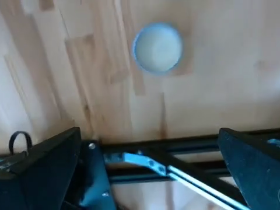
* **the pale round bowl at pixel (158, 47) grasp width:** 6.4 centimetres
* **the pale round bowl at pixel (158, 47) depth (from camera):** 23.7 centimetres
